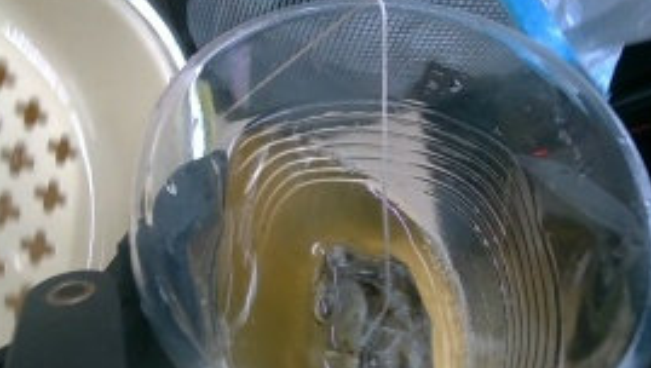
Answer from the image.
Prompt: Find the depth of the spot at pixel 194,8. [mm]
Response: The estimated depth of the spot at pixel 194,8 from the camera is 287 mm.

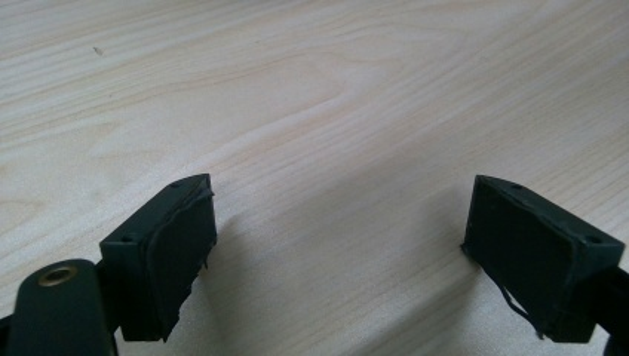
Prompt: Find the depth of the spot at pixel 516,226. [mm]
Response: The estimated depth of the spot at pixel 516,226 from the camera is 77 mm.

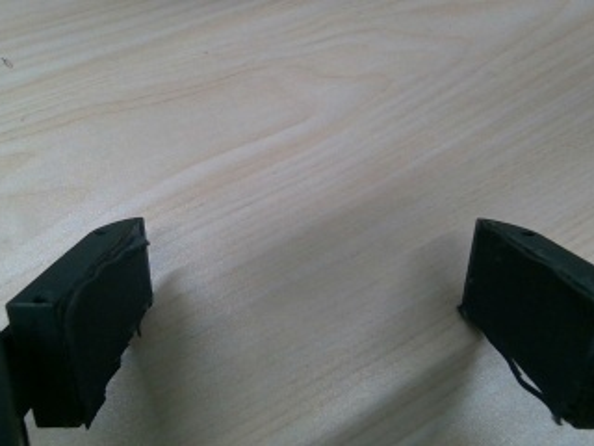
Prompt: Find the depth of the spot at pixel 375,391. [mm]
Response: The estimated depth of the spot at pixel 375,391 from the camera is 102 mm.

